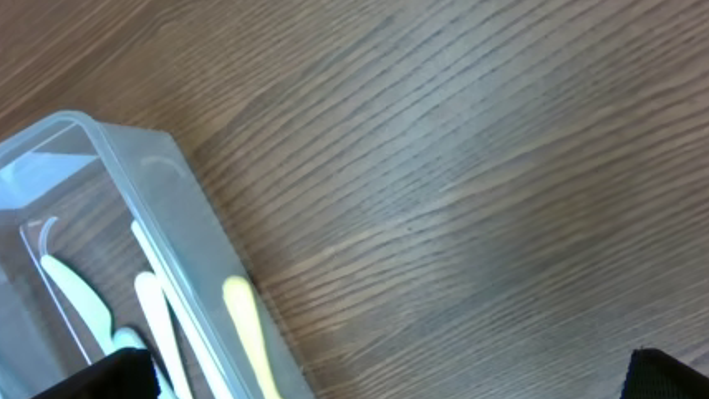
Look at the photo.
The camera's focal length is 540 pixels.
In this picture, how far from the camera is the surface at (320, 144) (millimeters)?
Approximately 379 mm.
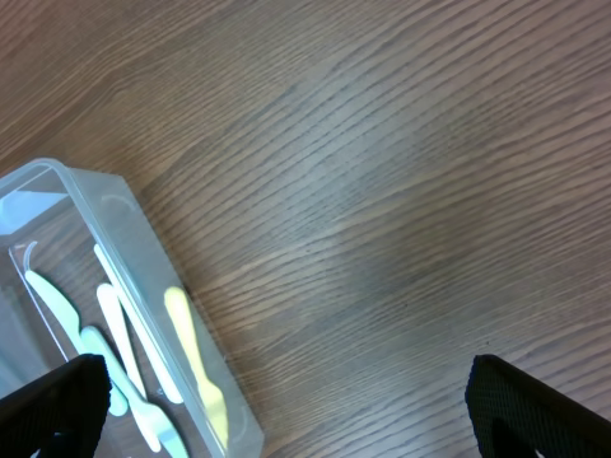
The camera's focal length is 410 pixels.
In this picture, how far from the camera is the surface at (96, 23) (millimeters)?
Approximately 377 mm.
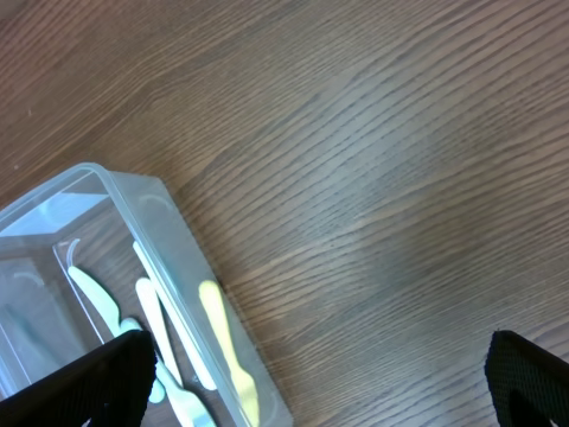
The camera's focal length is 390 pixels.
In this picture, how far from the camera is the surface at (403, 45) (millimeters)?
Approximately 337 mm.
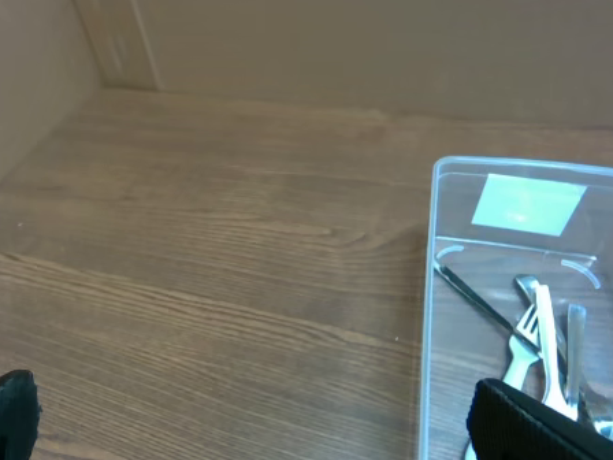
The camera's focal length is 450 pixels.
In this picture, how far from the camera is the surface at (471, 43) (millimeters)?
Approximately 574 mm.
